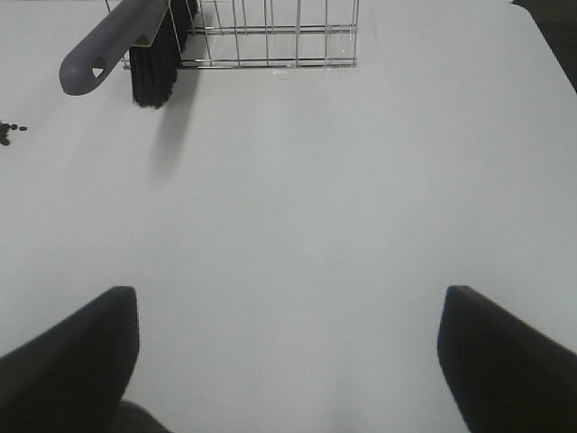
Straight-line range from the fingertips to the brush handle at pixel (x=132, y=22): 0.408 metres.
